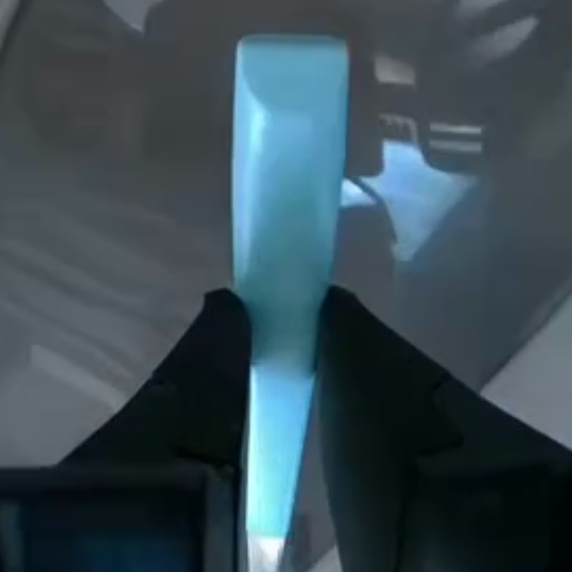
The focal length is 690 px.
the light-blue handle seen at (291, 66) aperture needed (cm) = 1.3
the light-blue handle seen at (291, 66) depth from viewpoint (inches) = 3.3
